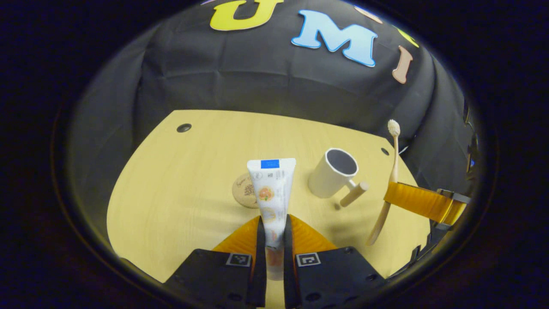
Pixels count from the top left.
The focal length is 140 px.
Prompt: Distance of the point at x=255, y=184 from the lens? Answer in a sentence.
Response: The distance from the camera to the point at x=255, y=184 is 3.7 in.

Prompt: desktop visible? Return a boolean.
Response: true

